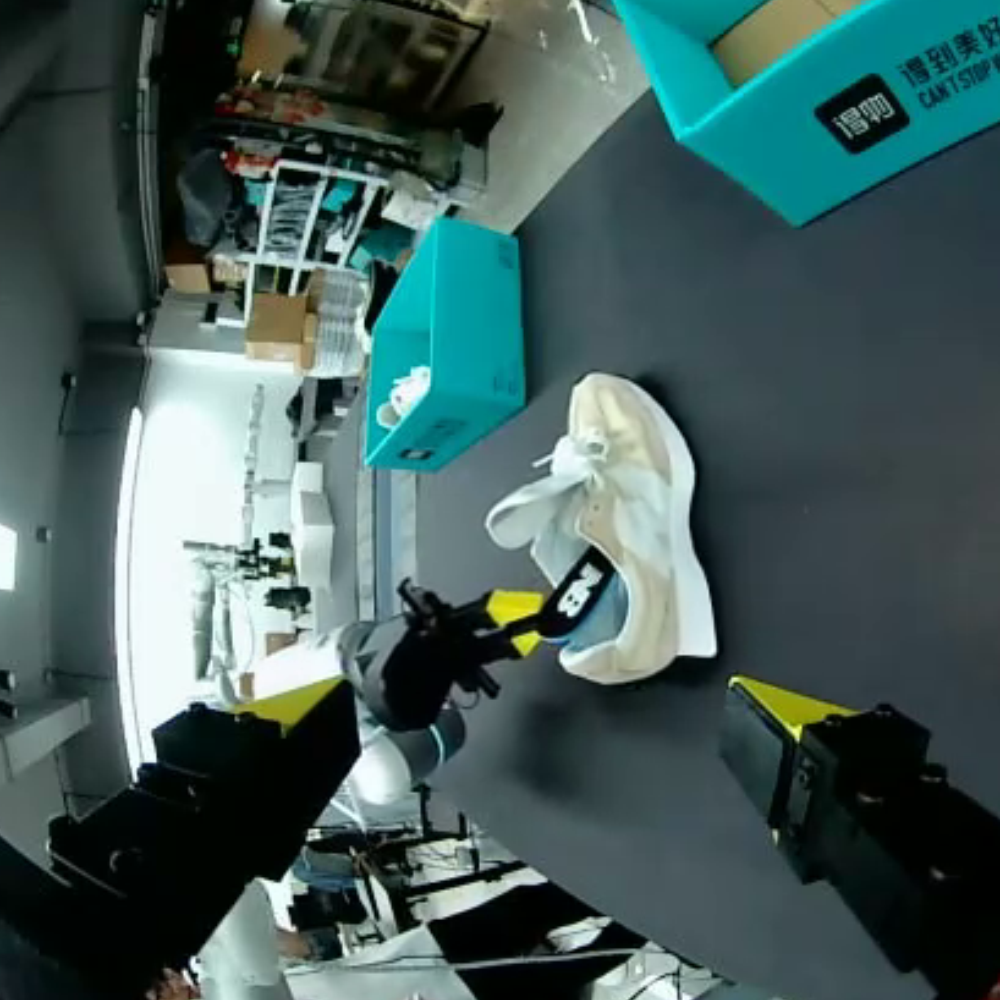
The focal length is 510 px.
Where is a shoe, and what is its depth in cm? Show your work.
Location: (614, 495)
Endpoints: (496, 543), (688, 518)
Apparent size = sqrt((688 - 496)^2 + (543 - 518)^2) = 194 px
True size ≈ 16.2 cm
Depth = focal length * true size / apparent size = 510 * 16.2 / 194 = 42.6 cm
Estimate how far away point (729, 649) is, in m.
0.383
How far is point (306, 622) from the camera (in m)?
4.029
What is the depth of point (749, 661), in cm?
36.5
